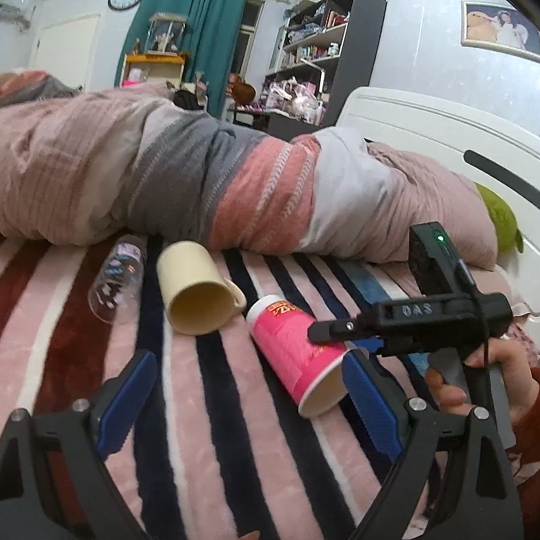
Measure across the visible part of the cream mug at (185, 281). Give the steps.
Real span: about 12.4 cm
Endpoints: (162, 251), (220, 328)
Span in the image = sqrt((220 - 162)^2 + (328 - 251)^2) = 96 px
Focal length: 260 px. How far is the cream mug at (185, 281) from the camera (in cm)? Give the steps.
Depth = focal length * real span / span in the image = 260 * 12.4 / 96 = 33.6 cm
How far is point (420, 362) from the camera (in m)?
0.31
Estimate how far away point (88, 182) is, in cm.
27.2
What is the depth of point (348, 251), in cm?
45.7
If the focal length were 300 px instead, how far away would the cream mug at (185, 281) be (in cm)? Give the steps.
Depth = focal length * real span / span in the image = 300 * 12.4 / 96 = 38.8 cm
